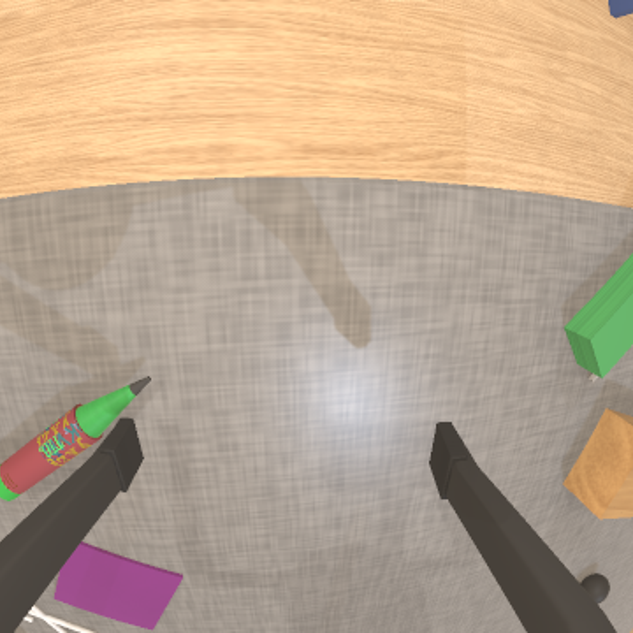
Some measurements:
Input: Determine how far the end effector tips are from the ball seen at 596,586. Answer in cm. Roughly is fine.
Output: 35 cm
Input: What vertical correction in the tool frame aligns the tool tip with the tile seen at 115,586? Answer in cm. Roughly is fine.
Output: 11 cm down
Input: Where is pixel 123,545 left-right relative to the gripper fingers, and how far? Answer in cm. Roughly is fine.
Output: 8 cm to the left
Input: From the hand camera, give the block seen at 623,306's vertical offset from the gripper centerline. Answer in cm. Roughly is fine.
Output: 3 cm up
